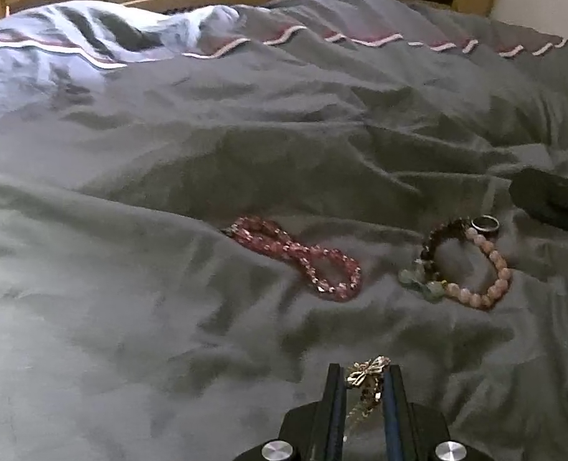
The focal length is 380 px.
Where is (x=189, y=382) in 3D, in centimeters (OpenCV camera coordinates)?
(-4.4, 6.4, 15.6)

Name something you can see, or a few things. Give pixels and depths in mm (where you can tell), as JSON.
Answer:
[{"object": "grey duvet", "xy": [121, 223], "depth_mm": 202}, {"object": "glossy pink bracelet", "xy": [307, 264]}, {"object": "small gold pendant", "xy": [368, 374]}]

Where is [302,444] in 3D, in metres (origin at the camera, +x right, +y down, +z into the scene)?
(0.003, 0.049, 0.079)

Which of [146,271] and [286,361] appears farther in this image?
[146,271]

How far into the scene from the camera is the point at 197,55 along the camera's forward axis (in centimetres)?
41.6

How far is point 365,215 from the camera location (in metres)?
0.233

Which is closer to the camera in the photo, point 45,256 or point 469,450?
point 469,450

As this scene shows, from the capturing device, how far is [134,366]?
0.159 metres

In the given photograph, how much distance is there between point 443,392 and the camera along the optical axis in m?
0.156

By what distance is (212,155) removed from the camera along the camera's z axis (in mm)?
230

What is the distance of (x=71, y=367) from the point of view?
154 mm

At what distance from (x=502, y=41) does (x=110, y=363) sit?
67.1 cm

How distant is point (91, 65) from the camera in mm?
368

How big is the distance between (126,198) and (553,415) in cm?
26.2

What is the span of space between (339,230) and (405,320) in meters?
0.068

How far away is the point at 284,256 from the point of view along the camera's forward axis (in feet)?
0.678

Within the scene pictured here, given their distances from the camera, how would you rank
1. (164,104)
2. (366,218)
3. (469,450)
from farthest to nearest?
1. (164,104)
2. (366,218)
3. (469,450)

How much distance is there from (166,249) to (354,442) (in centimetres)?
13.2
